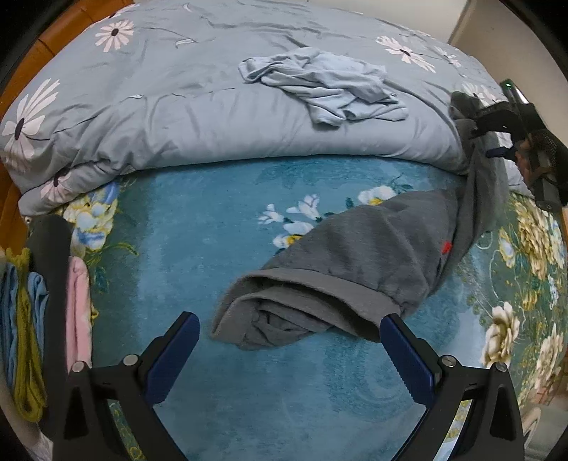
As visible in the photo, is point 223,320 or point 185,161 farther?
point 185,161

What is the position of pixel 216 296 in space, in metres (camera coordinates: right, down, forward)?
(-0.088, 0.064, 0.267)

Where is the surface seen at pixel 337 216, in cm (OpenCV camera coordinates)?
(6.4, -3.7, 25.8)

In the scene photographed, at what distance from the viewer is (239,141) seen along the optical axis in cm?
28.7

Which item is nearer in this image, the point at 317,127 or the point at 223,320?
the point at 223,320

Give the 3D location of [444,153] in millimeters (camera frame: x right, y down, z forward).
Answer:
(288, -169, 290)

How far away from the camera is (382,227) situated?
24.0 cm

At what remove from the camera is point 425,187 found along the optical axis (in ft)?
0.995

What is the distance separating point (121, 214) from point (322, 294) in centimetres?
35.0

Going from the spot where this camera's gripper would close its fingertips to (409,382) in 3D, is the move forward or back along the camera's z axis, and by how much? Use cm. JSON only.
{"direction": "back", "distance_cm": 6.1}

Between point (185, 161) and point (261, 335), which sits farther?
point (185, 161)

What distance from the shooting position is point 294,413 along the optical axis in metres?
0.227

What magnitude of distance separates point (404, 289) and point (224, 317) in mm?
208

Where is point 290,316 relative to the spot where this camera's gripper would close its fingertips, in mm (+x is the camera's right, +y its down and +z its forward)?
(6, 41, 97)

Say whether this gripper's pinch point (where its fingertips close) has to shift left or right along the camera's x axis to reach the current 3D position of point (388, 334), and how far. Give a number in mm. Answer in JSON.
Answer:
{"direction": "right", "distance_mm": 53}

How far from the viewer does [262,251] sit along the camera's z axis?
0.283 m

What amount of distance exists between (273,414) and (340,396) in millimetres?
92

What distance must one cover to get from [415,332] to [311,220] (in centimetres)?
21.9

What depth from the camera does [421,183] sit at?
1.000ft

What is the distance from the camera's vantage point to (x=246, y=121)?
283 mm

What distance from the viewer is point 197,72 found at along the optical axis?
0.359 metres

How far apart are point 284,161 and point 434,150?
26.8 centimetres

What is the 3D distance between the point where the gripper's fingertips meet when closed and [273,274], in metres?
0.102

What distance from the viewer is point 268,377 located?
24.1 cm

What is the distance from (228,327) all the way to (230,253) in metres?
0.098
